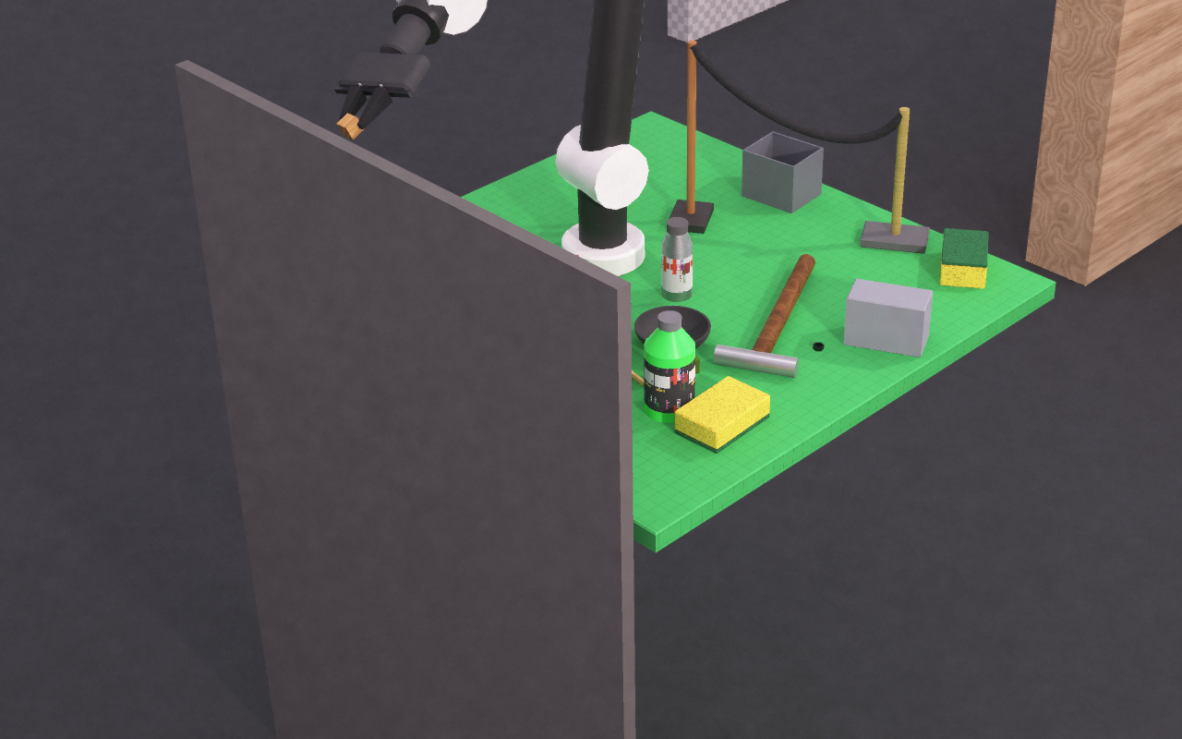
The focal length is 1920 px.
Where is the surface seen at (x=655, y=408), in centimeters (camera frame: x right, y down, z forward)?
(8.2, 5.0, 244.1)

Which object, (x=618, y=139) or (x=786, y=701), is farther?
(x=786, y=701)

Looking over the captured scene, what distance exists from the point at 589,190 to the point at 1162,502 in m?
1.55

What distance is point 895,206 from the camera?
2.79 metres

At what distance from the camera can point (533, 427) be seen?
2233 mm

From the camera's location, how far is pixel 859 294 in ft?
8.39

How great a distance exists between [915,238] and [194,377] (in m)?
1.86

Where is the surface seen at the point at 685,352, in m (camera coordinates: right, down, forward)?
(0.118, -0.021, 2.399)

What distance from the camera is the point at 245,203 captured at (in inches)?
99.40

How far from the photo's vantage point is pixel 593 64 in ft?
8.60

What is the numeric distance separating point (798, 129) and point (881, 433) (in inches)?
48.93

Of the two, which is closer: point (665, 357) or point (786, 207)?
point (665, 357)

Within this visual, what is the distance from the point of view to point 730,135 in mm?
5007

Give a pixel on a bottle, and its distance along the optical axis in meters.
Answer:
(677,261), 2.658 meters

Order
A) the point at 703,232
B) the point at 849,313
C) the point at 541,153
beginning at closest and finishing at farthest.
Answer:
the point at 849,313 < the point at 703,232 < the point at 541,153

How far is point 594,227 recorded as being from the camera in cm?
273.6

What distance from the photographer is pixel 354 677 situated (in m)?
2.86

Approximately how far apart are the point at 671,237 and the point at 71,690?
1.39 meters
